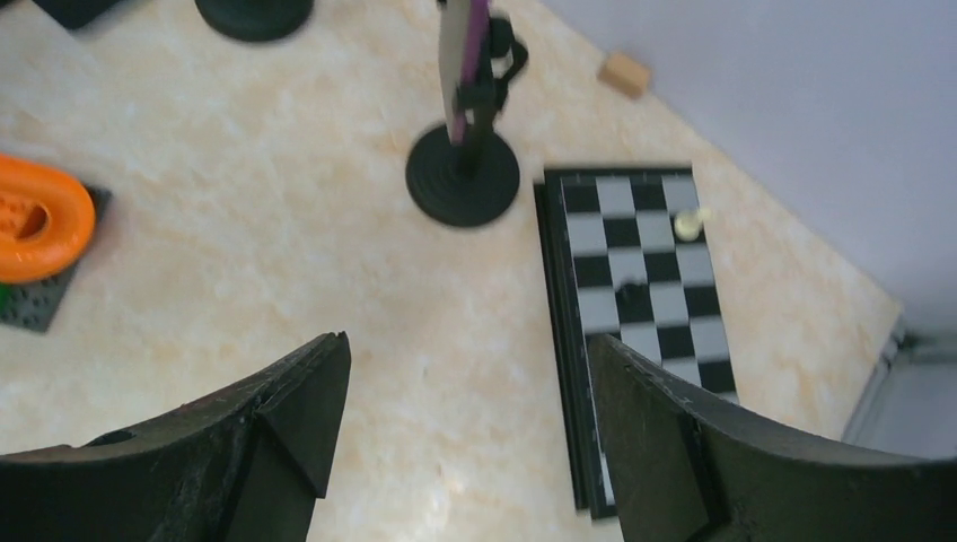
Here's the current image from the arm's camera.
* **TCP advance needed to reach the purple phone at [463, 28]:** 17.4 centimetres
